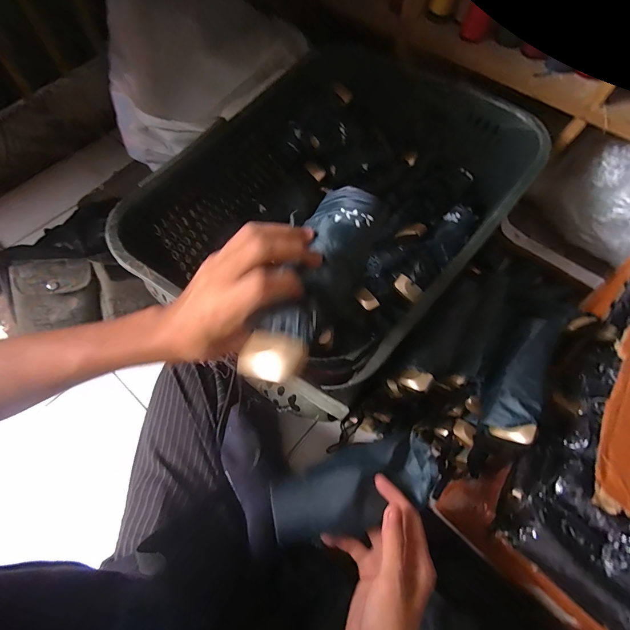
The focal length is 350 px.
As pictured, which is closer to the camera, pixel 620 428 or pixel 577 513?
pixel 620 428

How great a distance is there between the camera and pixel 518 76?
0.568 metres

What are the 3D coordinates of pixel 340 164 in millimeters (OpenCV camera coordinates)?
(45, -264, 605)

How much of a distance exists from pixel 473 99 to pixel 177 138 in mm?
512

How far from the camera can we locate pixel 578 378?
0.510 meters

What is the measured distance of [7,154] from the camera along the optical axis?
2.173 feet

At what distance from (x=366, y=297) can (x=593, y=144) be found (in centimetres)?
51.5

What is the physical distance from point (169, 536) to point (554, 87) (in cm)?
86.5

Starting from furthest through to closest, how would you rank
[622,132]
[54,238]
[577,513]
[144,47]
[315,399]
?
[54,238] → [144,47] → [622,132] → [577,513] → [315,399]

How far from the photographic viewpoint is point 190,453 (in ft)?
1.724

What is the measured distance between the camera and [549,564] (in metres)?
0.392

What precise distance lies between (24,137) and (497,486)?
39.37 inches

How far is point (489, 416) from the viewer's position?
0.428 metres

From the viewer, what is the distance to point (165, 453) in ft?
1.685

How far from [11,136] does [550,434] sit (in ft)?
3.369

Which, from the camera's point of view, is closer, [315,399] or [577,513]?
[315,399]

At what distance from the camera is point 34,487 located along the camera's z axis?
0.634 meters

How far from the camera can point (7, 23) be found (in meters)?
0.738

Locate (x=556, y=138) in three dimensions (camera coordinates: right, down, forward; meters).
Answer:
(0.397, -0.290, 0.567)

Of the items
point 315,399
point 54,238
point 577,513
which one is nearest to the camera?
point 315,399

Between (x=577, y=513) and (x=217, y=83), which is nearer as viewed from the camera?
(x=577, y=513)

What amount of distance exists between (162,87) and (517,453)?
797mm

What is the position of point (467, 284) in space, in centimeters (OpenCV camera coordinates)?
(20.4, -4.1, 46.3)
